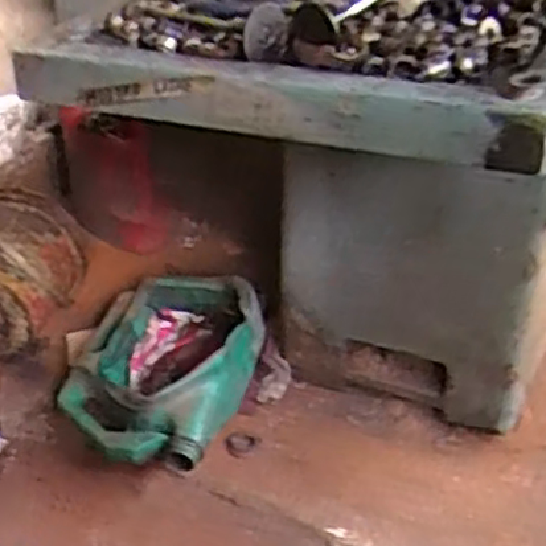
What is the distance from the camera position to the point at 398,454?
1.114 meters

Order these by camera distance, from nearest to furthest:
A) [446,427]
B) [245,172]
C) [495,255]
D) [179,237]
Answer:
[495,255], [446,427], [245,172], [179,237]

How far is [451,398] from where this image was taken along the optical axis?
1.121m

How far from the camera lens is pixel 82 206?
1.571 m

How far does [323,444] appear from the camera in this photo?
3.655 feet

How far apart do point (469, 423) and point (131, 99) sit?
0.687m

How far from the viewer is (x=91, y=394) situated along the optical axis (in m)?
1.076

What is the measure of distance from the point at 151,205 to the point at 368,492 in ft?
2.187

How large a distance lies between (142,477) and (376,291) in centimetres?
38.8

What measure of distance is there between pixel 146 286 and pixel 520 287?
509mm

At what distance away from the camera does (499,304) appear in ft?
3.463

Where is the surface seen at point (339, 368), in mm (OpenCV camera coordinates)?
(91, 132, 1189)

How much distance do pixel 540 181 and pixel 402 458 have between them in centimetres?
38.9

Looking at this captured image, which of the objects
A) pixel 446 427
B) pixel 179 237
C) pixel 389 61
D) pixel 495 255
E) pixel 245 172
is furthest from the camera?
pixel 179 237

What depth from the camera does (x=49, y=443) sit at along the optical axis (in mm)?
1148

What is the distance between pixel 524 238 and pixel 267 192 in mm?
488

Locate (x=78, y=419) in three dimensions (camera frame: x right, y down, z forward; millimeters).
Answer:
(-247, 187, 1076)

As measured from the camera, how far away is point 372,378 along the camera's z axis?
117.3 centimetres

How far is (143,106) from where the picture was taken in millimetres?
630

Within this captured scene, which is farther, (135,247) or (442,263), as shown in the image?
(135,247)

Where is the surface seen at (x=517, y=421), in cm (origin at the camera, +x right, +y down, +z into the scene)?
(32.1, 19.5, 114.1)

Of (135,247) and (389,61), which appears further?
(135,247)

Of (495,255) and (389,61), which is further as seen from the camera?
(495,255)
